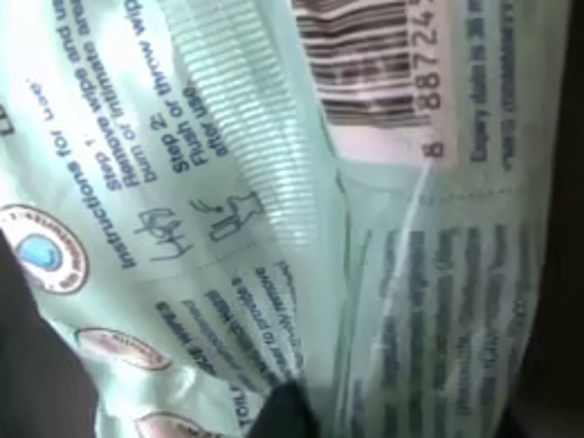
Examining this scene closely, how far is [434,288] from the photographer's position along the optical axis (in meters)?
0.073

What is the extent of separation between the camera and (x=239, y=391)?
0.367ft

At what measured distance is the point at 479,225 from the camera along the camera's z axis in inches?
2.85

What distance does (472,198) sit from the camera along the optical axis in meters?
0.072

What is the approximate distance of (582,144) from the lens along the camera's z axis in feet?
0.297

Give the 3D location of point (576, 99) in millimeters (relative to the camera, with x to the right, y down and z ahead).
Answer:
(37, -15, 90)

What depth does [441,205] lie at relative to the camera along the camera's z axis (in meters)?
0.073

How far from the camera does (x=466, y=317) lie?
0.074m

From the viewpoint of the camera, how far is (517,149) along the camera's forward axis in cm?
7.1

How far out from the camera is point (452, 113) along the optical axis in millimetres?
72
